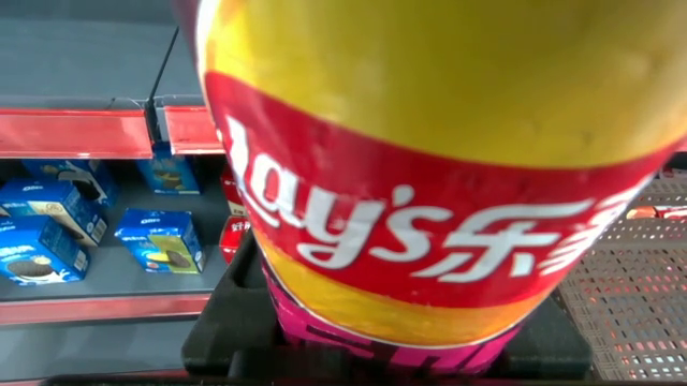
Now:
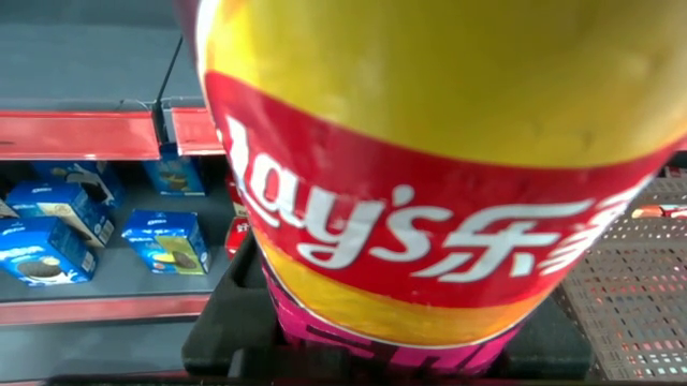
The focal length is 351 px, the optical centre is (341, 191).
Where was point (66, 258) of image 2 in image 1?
[57, 258]
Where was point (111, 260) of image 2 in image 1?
[103, 259]
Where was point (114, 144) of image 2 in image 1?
[106, 142]
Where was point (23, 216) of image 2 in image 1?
[13, 214]
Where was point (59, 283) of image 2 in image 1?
[51, 282]
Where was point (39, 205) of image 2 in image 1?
[29, 203]
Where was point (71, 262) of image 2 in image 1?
[63, 261]
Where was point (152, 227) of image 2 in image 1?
[146, 226]
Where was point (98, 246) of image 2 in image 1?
[90, 244]
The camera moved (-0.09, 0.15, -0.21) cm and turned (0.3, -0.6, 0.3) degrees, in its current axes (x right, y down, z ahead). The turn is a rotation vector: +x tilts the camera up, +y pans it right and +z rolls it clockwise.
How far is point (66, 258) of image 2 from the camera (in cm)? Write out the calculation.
In image 1: (57, 258)
Lens distortion: small
With the camera's turn undone = (57, 258) rotated by (-0.3, 0.6, -0.3) degrees = (63, 261)
Shift in x = 63 - 66 = -3 px, too small to triangulate
Depth by eye ≈ 38.6 cm
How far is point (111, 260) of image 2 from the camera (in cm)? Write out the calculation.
In image 1: (103, 259)
Lens distortion: small
With the camera's turn undone = (103, 259) rotated by (-0.3, 0.6, -0.3) degrees = (108, 262)
Shift in x = 108 - 111 = -3 px, too small to triangulate
Depth by eye ≈ 44.8 cm
